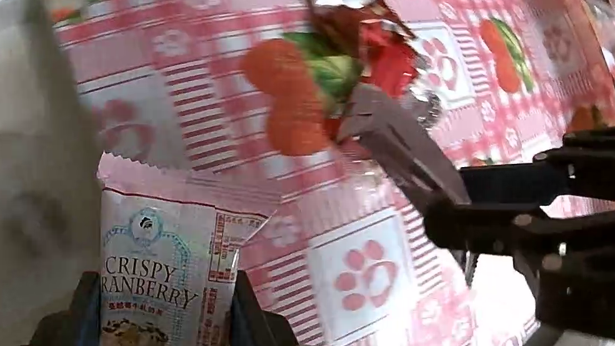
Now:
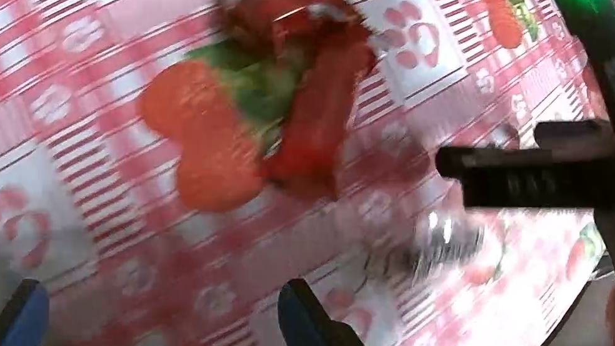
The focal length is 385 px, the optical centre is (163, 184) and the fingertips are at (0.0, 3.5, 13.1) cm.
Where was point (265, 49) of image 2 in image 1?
[346, 43]
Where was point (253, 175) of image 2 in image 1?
[322, 134]
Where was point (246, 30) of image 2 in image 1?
[333, 27]
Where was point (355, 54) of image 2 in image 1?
[404, 65]
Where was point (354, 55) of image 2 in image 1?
[403, 65]
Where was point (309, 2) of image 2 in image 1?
[382, 18]
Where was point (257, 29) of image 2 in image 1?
[342, 28]
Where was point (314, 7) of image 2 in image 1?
[386, 22]
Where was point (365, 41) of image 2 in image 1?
[411, 58]
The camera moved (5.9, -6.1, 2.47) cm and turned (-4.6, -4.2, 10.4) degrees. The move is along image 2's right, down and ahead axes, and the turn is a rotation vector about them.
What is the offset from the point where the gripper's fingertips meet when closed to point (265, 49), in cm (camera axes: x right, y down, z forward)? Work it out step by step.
Same point in image 1: (346, 43)
Lens distortion: too large to triangulate
Depth ≈ 16.5 cm
Right of the camera ≈ 4.7 cm
Down from the camera ≈ -6.2 cm
From the fingertips = (right, down, depth) - fingertips = (4.7, -6.2, 16.5) - (0.0, 3.5, 13.1) = (4.7, -9.7, 3.4) cm
If I closed now, would that point be between the fingertips? no
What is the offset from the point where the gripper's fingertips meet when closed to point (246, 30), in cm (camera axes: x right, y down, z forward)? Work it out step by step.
Same point in image 1: (333, 27)
Lens distortion: too large to triangulate
Depth ≈ 17.0 cm
Right of the camera ≈ 3.9 cm
Down from the camera ≈ -7.3 cm
From the fingertips = (right, down, depth) - fingertips = (3.9, -7.3, 17.0) - (0.0, 3.5, 13.1) = (3.9, -10.8, 3.9) cm
If I closed now, would that point be between the fingertips? no
